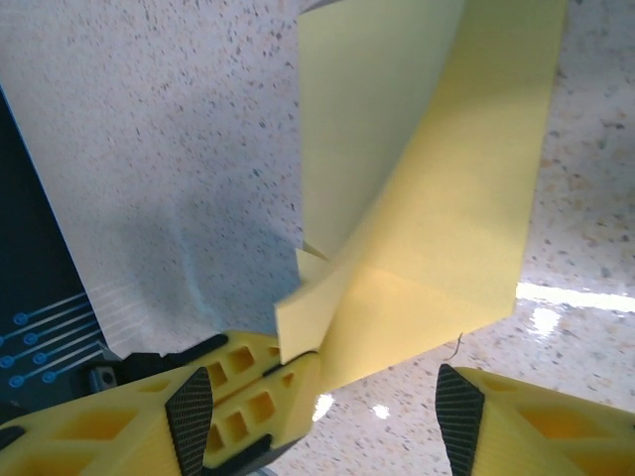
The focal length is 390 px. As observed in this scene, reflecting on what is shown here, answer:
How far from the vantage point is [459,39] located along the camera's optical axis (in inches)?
4.48

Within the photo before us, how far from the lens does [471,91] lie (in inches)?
4.60

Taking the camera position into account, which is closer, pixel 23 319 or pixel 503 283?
pixel 503 283

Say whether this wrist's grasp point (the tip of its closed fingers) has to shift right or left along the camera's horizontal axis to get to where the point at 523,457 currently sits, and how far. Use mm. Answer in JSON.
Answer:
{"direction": "right", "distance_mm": 29}

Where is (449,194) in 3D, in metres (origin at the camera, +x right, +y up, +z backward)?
(0.045, 0.016, -0.133)

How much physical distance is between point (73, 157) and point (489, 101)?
441mm

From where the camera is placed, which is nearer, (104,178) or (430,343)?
(430,343)

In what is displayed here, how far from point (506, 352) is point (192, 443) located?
0.361ft

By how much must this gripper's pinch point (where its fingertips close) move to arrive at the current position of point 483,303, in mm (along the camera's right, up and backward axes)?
(58, 12, -45)

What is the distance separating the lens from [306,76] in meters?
0.159

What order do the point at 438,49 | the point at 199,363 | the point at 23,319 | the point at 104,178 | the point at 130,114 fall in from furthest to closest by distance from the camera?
the point at 23,319 > the point at 104,178 > the point at 130,114 > the point at 199,363 > the point at 438,49

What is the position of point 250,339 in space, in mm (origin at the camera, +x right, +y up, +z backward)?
(-30, -43, -172)

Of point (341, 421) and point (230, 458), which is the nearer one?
point (230, 458)

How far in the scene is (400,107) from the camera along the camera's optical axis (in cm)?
13.5

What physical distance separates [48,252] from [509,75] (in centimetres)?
70.7

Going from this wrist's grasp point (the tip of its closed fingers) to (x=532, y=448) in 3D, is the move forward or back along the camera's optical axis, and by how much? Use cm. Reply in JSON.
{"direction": "back", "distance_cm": 3.6}

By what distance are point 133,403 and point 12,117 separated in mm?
669

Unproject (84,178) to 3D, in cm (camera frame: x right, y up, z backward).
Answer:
(-25.2, 6.9, -41.5)

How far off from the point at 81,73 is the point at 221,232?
20.4 cm

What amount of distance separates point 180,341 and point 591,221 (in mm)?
366

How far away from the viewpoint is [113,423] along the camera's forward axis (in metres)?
0.072

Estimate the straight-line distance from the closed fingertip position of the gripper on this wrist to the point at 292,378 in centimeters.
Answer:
7.6

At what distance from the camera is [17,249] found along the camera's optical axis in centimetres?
59.5

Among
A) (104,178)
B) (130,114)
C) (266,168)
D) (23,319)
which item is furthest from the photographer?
(23,319)

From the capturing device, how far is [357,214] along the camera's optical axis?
16.6 centimetres

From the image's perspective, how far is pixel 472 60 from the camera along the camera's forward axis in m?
0.114

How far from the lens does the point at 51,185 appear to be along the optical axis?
538 mm
